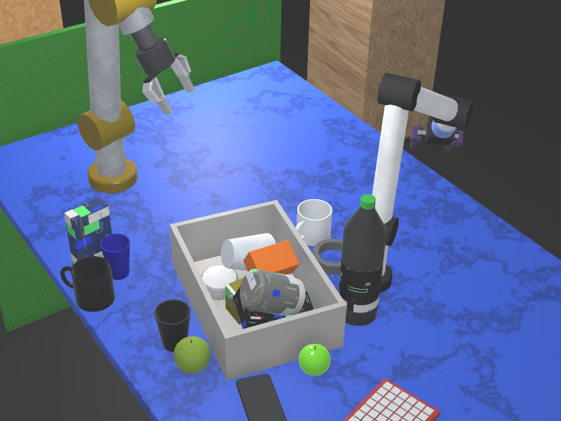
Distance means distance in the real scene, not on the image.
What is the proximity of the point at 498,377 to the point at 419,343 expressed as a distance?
0.576 ft

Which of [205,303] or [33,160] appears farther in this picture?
[33,160]

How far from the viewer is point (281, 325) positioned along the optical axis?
5.680 feet

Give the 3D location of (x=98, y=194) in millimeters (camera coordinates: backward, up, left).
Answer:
(-2256, 43, 469)

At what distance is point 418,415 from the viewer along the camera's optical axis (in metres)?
1.686

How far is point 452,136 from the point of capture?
6.625 feet

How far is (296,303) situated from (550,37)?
325.5 centimetres

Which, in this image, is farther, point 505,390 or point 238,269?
point 238,269

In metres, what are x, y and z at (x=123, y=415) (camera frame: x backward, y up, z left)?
(-2.533, -0.592, 0.456)

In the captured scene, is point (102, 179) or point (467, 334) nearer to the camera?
point (467, 334)

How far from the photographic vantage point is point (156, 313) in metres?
1.794

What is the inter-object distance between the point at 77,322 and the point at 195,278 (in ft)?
3.705

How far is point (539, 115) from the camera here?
3898 mm

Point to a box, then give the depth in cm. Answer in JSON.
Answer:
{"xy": [88, 229], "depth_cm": 194.2}

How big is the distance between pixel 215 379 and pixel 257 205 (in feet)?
1.465

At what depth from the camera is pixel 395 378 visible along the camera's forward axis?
1.777 m

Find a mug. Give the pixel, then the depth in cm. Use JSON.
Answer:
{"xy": [314, 221], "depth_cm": 205.8}

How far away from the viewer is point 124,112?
2.183 metres

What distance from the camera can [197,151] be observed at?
7.942 ft
